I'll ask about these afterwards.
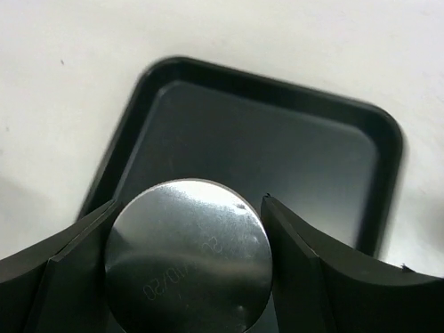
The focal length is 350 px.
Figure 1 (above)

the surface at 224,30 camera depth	35.9 cm
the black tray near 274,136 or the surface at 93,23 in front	The black tray near 274,136
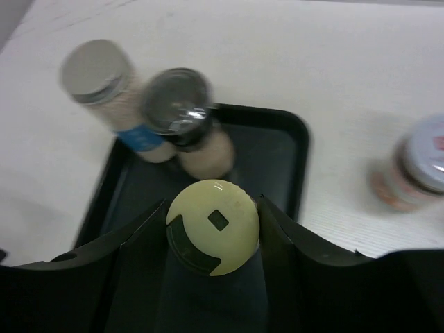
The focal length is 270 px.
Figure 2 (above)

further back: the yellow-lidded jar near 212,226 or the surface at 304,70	The surface at 304,70
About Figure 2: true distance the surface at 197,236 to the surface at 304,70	30.7 cm
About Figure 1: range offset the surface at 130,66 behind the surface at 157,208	24.7 cm
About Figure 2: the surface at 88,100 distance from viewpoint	22.1 cm
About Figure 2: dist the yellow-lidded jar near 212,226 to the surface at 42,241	31.7 cm
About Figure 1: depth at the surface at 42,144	34.0 cm
